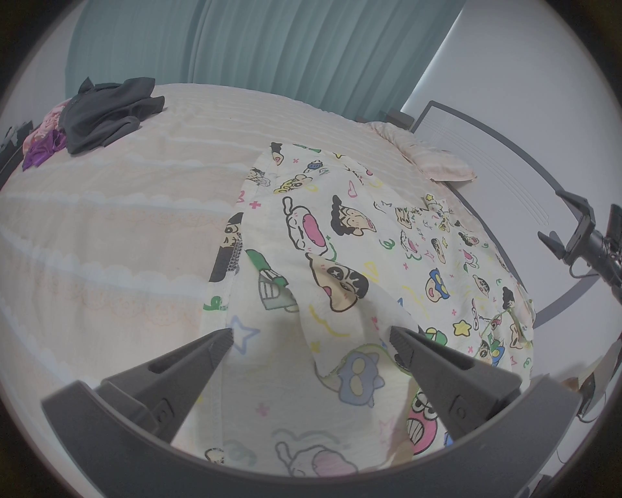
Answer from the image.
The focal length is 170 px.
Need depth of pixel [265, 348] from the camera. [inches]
3 in
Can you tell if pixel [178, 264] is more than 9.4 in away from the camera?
No
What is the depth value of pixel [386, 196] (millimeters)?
244 mm
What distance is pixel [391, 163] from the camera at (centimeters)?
48 cm
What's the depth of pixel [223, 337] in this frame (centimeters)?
7 cm
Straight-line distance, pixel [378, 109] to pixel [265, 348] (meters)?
1.84 m
